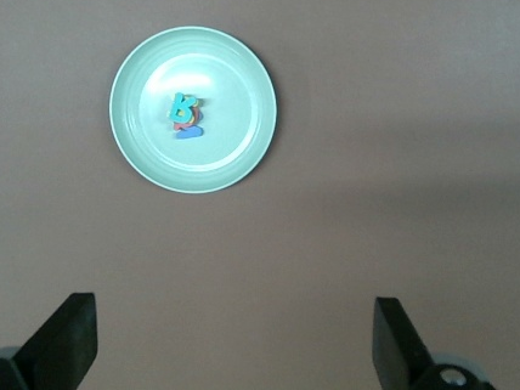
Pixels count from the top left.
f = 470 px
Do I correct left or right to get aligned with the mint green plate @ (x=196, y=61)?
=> Left.
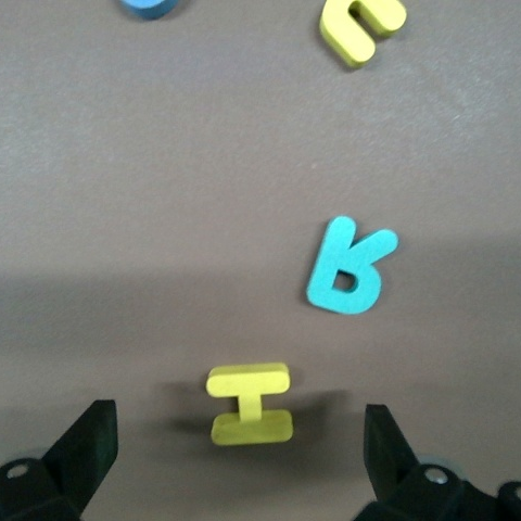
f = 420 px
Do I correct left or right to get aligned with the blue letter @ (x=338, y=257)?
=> Right.
